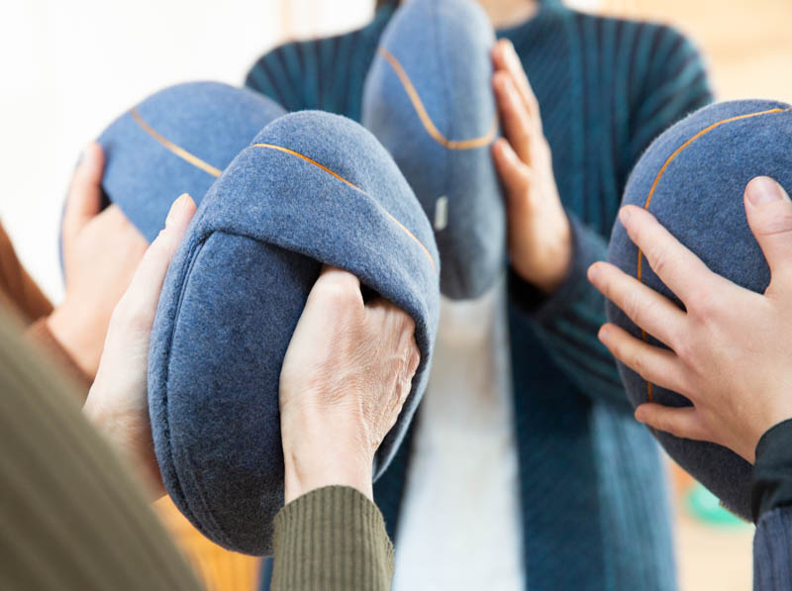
[request] Could you tell me whether the blue wool pillow @ (264, 304) would fit into a gap 4 in wide? True or false?
[reply] false
[request] Work out how long the blue wool pillow @ (264, 304) is. Give it in inches.
[reply] 10.6 in
[request] How far away from the viewer does the blue wool pillow @ (264, 304) sit? Give it in inches.
[reply] 28.7 in
